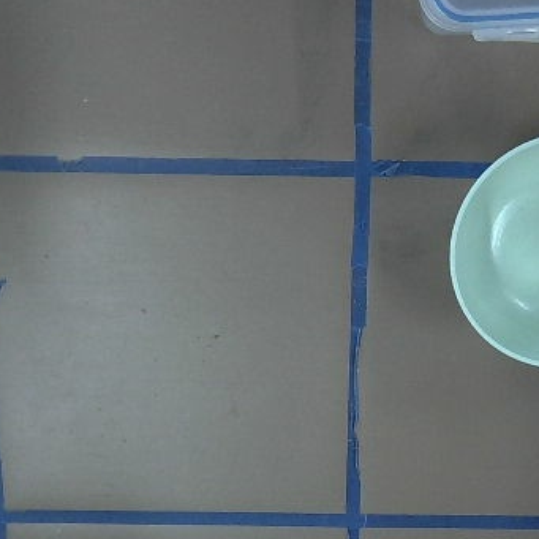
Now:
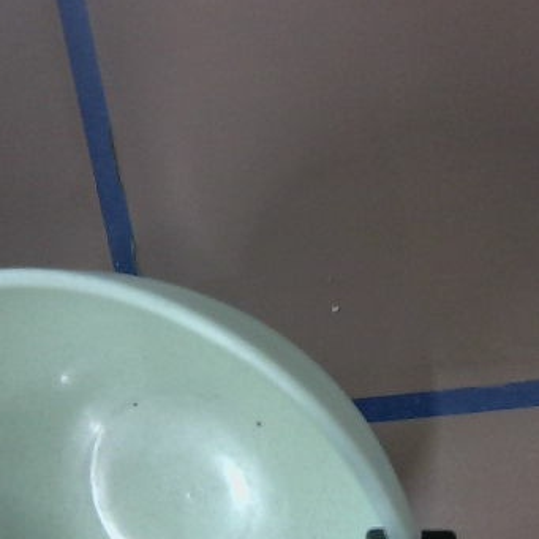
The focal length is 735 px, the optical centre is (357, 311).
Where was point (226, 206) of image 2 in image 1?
[29, 28]
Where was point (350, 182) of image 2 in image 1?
[102, 26]
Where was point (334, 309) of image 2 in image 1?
[85, 99]
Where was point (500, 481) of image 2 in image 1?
[170, 216]
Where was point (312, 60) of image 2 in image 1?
out of view
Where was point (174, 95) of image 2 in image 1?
out of view
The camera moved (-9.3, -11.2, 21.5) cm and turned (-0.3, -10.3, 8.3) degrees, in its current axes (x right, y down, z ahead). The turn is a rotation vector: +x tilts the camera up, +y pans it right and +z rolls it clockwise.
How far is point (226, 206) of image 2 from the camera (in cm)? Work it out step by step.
Same point in image 1: (29, 28)
Lens distortion: small
Corrected for the turn = (29, 28) rotated by (0.3, 10.3, -8.3) degrees = (142, 80)
Shift in y = 80 − 206 = -126 px
Pixels from centre = 80 − 311 = -231 px
Depth = (focal length × move down − pixels from centre × move ahead) ÷ shift = (735 × (-11.2) − (-231) × 21.5) ÷ (-126) = (-8232 − (-4966.5)) ÷ (-126) = -3265.5 ÷ (-126) = 25.9 cm
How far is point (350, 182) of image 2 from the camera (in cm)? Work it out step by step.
Same point in image 1: (102, 26)
Lens distortion: small
Corrected for the turn = (102, 26) rotated by (0.3, 10.3, -8.3) degrees = (206, 64)
Shift in x = 206 − 350 = -144 px
Pixels from centre = 206 − 357 = -151 px
Depth = (focal length × move right − pixels from centre × move ahead) ÷ shift = (735 × (-9.3) − (-151) × 21.5) ÷ (-144) = (-6835.5 − (-3246.5)) ÷ (-144) = -3589 ÷ (-144) = 24.9 cm
